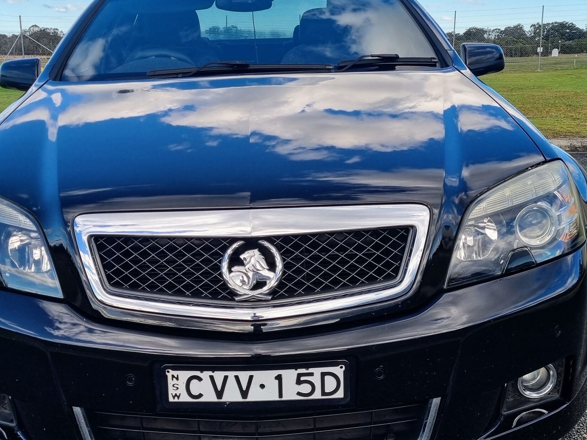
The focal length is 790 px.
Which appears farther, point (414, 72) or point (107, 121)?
point (414, 72)

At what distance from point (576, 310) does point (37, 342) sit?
4.12 ft

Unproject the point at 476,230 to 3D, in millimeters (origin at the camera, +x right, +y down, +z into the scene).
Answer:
(427, 25, 1886)

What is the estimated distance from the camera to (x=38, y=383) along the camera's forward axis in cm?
177

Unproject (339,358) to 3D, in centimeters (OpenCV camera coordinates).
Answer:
(10, 30, 172)

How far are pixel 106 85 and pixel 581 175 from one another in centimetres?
155

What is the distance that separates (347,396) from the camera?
5.74 ft

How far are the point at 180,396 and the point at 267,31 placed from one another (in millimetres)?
1837

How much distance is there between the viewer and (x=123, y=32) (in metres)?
3.17

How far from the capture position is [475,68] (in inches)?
133

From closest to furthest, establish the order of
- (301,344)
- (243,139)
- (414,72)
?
(301,344) < (243,139) < (414,72)

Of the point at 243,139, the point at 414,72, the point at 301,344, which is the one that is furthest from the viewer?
the point at 414,72

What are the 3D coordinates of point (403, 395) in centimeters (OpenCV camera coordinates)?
(24, 39, 177)

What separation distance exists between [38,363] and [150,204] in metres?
0.44

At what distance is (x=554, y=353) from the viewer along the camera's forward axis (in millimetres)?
1892

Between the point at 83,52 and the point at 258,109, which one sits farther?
the point at 83,52

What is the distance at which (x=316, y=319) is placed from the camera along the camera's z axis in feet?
5.75

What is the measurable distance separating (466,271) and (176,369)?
69 centimetres

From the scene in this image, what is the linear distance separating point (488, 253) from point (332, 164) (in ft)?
1.39

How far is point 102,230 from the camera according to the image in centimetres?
181

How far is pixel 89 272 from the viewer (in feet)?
5.89

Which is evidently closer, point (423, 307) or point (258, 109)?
point (423, 307)

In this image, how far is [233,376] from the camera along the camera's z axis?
67.4 inches
